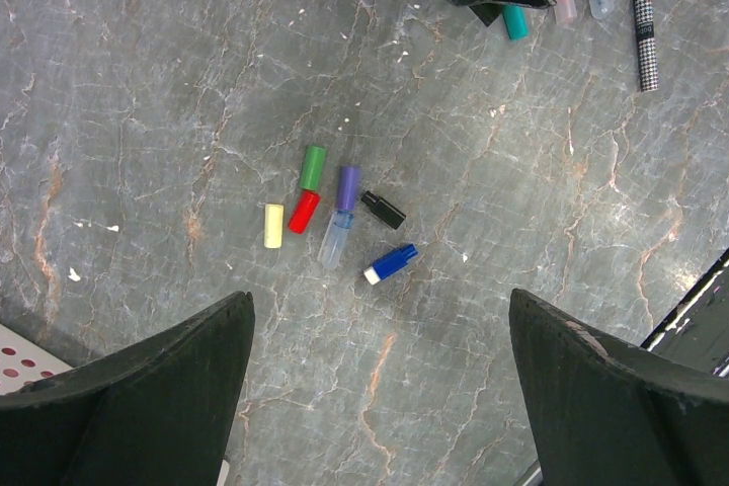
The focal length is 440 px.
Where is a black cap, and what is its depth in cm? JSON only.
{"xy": [383, 210], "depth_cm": 31.1}
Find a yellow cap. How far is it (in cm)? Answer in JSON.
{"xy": [273, 225], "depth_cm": 31.0}
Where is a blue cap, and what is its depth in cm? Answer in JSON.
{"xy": [391, 263], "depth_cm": 31.6}
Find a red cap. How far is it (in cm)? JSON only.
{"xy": [304, 212], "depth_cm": 30.9}
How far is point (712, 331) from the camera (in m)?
0.35
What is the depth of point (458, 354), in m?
0.34
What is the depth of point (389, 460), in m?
0.36
